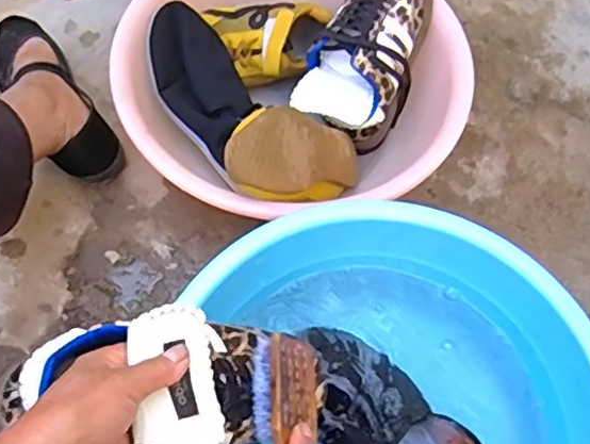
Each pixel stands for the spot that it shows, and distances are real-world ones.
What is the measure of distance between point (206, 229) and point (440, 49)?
330 millimetres

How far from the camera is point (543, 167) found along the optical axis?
2.487ft

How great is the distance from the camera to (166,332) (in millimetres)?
420

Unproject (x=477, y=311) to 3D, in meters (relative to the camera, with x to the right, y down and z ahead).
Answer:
(0.170, 0.083, 0.596)

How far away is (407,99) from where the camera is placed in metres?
0.754

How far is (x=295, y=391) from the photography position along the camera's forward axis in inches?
18.10

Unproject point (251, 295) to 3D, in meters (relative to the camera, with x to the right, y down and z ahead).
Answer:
(-0.039, 0.066, 0.581)

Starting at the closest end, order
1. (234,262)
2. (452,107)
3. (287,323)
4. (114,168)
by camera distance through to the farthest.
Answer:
(234,262) → (287,323) → (452,107) → (114,168)

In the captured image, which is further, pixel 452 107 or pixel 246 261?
pixel 452 107

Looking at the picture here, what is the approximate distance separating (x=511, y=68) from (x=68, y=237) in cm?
57.7

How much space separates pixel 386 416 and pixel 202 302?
0.186m

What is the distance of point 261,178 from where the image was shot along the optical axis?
58.5cm

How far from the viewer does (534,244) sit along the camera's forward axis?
0.713 metres

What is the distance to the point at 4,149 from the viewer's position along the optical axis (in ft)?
1.865

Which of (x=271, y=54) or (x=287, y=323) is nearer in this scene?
(x=287, y=323)

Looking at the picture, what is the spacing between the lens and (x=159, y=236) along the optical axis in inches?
27.65

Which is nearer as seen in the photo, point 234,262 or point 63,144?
point 234,262

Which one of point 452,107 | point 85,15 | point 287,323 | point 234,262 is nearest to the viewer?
point 234,262

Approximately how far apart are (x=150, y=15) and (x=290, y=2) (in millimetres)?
164

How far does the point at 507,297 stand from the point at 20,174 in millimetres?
452

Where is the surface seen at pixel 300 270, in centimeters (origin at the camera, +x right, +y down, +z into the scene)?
(0.5, 4.6, 59.8)

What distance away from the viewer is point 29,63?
703mm

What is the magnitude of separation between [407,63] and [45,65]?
39.3 centimetres
